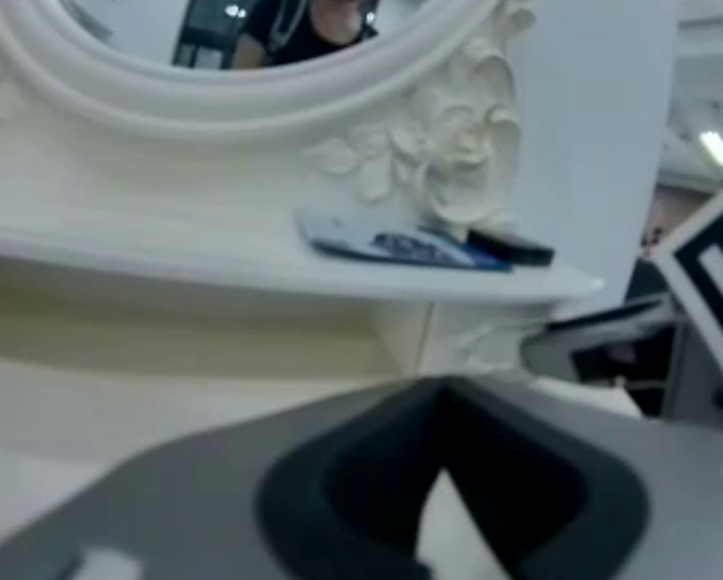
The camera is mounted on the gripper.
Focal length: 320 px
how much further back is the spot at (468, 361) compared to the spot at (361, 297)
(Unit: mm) 48
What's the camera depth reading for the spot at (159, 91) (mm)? 186
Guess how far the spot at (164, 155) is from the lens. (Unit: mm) 214
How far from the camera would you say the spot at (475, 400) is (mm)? 90
